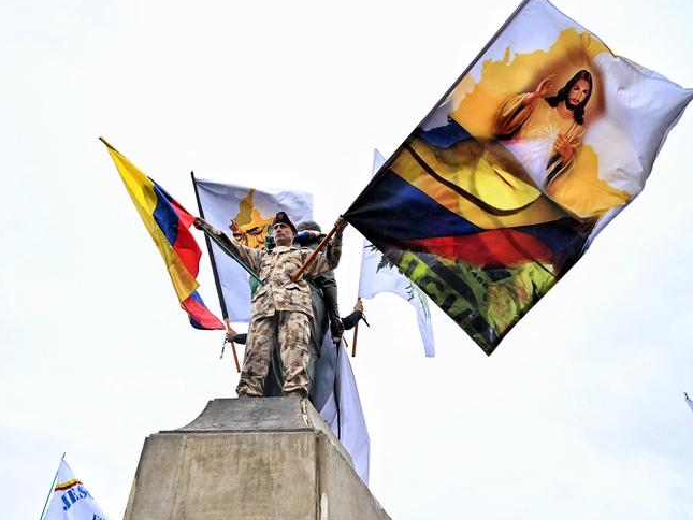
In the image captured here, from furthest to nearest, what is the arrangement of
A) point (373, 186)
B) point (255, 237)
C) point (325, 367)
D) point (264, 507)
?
1. point (255, 237)
2. point (325, 367)
3. point (373, 186)
4. point (264, 507)

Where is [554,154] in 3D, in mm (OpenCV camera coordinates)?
(2074, -1053, 6497)

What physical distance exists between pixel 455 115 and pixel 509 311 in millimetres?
1987

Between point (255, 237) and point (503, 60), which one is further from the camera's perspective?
point (255, 237)

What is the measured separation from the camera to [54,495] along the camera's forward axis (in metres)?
12.3

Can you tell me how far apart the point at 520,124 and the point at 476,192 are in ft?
2.63

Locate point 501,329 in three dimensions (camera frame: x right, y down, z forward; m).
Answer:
(1.51, 0.68, 6.39)

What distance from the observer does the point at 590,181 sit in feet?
21.5

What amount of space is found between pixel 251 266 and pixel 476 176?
247 cm

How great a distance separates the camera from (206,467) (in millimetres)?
4151

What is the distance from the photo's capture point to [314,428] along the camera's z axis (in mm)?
4400

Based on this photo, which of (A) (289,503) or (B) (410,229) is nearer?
(A) (289,503)

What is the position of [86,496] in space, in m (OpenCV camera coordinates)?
(-5.01, 4.56, 12.59)

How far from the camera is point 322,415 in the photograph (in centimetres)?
779

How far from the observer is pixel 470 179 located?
6.41 metres

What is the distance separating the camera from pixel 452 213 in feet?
21.0

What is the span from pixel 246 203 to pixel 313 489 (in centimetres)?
753

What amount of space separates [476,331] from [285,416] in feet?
8.22

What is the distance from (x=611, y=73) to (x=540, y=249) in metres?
1.94

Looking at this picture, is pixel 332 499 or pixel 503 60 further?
pixel 503 60

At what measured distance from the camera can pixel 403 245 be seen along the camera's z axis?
253 inches

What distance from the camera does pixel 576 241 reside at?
653cm

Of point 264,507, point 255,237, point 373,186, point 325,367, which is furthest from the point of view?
point 255,237
